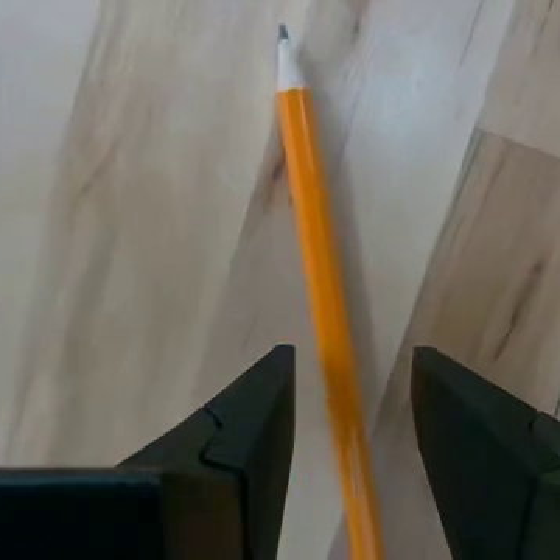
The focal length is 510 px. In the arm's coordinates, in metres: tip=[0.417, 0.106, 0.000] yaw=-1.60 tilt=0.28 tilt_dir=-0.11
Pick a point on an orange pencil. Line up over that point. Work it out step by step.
Orange pencil: pixel (324, 285)
Going straight down, the gripper lands at: (363, 372)
Offset right in the picture ≈ -0.009 m
Offset up in the picture ≈ 0.019 m
Picture right, in the arm's axes = (cos(yaw), sin(yaw)) = (cos(-1.60), sin(-1.60)) = (-0.029, -1.000)
Picture up, in the arm's axes = (-sin(yaw), cos(yaw)) = (1.000, -0.029)
Move = offset right · picture right + offset up · picture up = -0.009 · (-0.029, -1.000) + 0.019 · (1.000, -0.029) = (0.019, 0.008) m
Target = tip + move = (0.417, 0.106) + (0.019, 0.008) = (0.436, 0.114) m
Distance to move = √(0.019² + 0.008²) = 0.021 m
Already lined up (within 0.02 m)? 0.021 ≥ 0.02, so no
